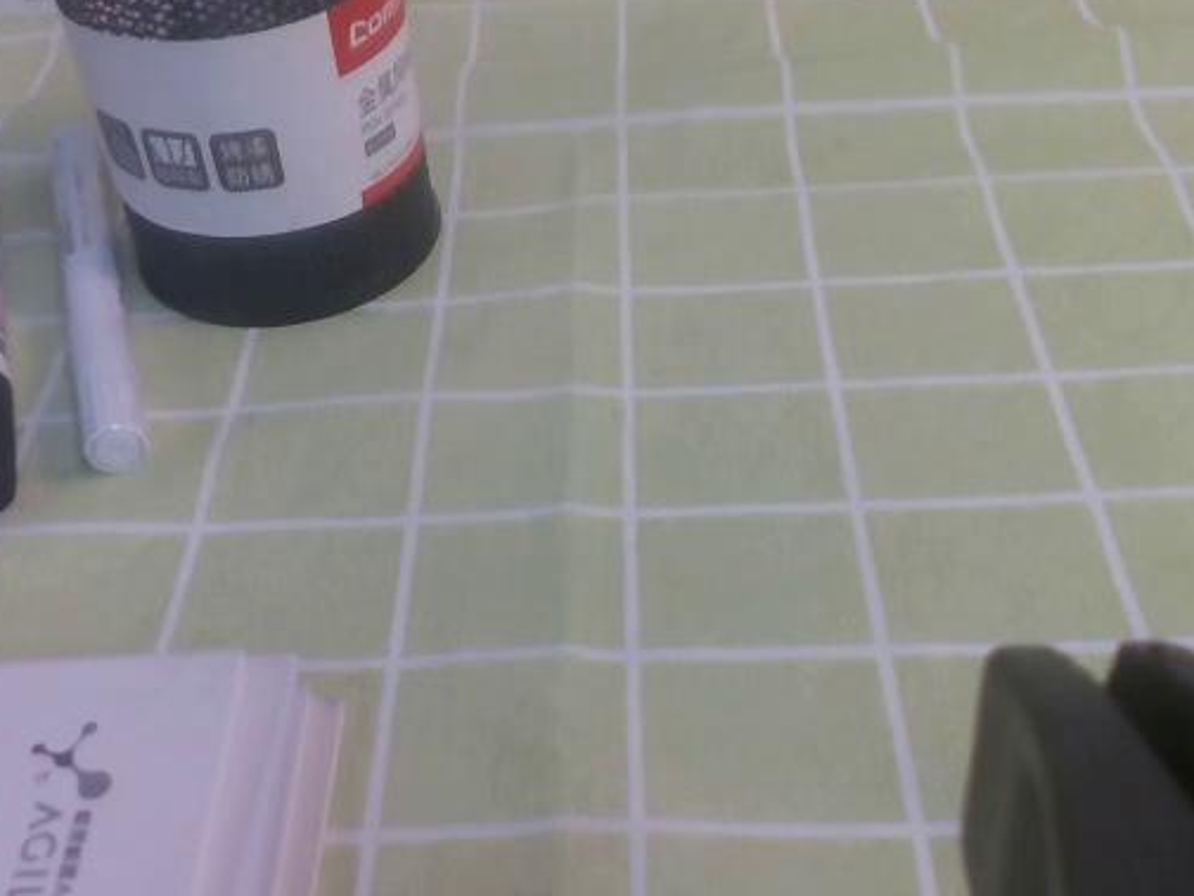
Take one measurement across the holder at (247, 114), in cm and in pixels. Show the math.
True span ≈ 7.6 cm
Opposite edges: (99, 123), (416, 83)
Span in the image = √((416 − 99)² + (123 − 83)²) = 320 px
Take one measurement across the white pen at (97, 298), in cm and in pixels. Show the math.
True span ≈ 1.4 cm
Opposite edges: (64, 303), (120, 295)
Span in the image = √((120 − 64)² + (303 − 295)²) = 57 px
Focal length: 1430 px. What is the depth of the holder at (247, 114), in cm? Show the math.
Distance from the camera = focal length × true span / span in the image = 1430 × 7.6 / 320 = 34.0 cm
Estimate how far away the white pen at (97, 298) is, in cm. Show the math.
Distance from the camera = focal length × true span / span in the image = 1430 × 1.4 / 57 = 35.1 cm
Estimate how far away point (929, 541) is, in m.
0.290
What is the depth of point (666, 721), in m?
0.264
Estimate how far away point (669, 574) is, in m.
0.290
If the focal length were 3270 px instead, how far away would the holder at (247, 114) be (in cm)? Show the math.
Distance from the camera = focal length × true span / span in the image = 3270 × 7.6 / 320 = 77.7 cm
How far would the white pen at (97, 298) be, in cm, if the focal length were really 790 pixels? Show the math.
Distance from the camera = focal length × true span / span in the image = 790 × 1.4 / 57 = 19.4 cm
